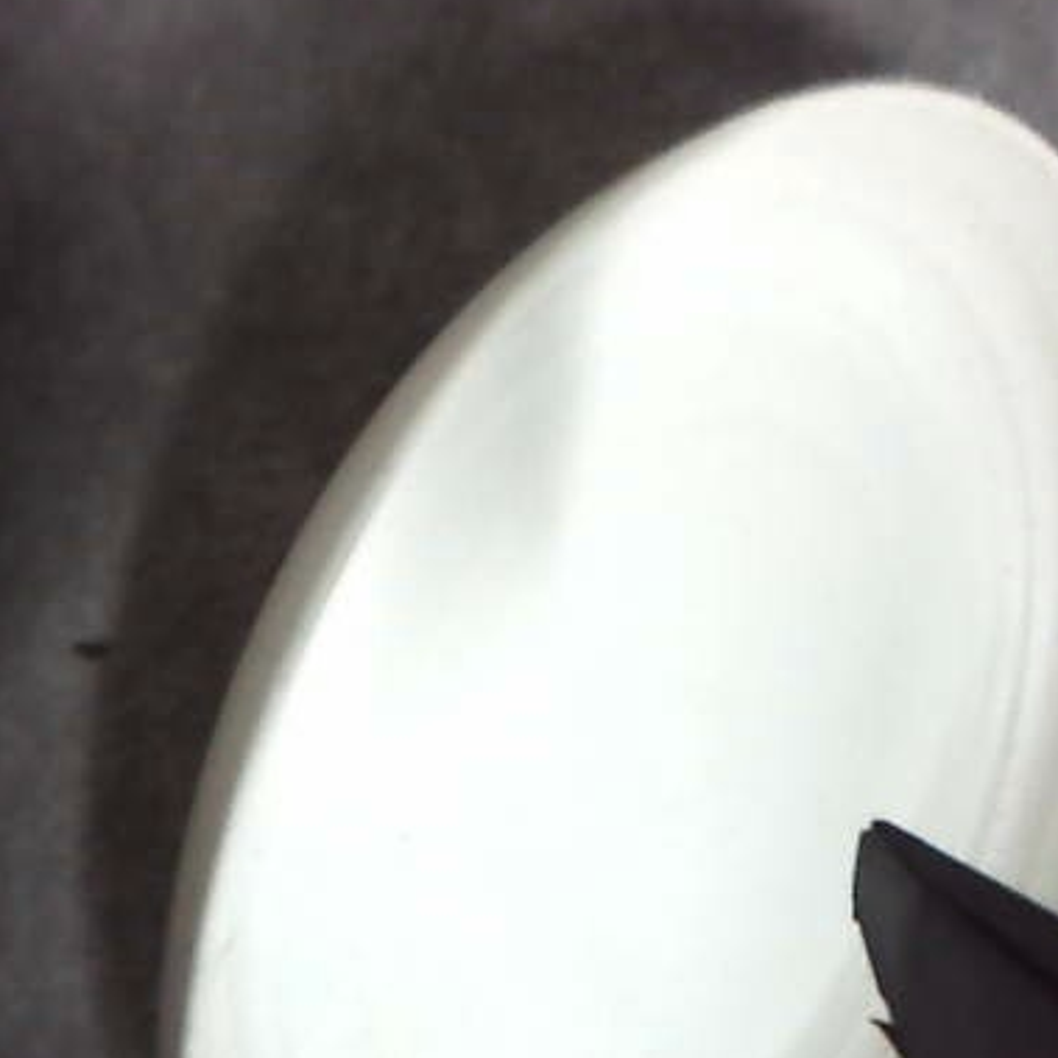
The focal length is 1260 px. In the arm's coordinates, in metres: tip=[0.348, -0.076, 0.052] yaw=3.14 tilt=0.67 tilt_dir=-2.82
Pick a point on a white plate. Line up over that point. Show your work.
White plate: at (746, 542)
Where the gripper would land: (264, 791)
Gap right in the image ≈ 0.085 m
Gap up in the image ≈ 0.020 m
Image right, in the arm's axes = (cos(yaw), sin(yaw)) = (cos(3.14), sin(3.14)) = (-1.000, 0.002)
Image up, in the arm's axes = (-sin(yaw), cos(yaw)) = (-0.002, -1.000)
Move = gap right × image right + gap up × image up = 0.085 × (-1.000, 0.002) + 0.020 × (-0.002, -1.000) = (-0.085, -0.020) m
Goal = tip + move = (0.348, -0.076) + (-0.085, -0.020) = (0.263, -0.096) m
Length of the move = √((-0.085)² + (-0.020)²) = 0.087 m
Lined up before the move (within 0.02 m)? 0.087 ≥ 0.02, so no
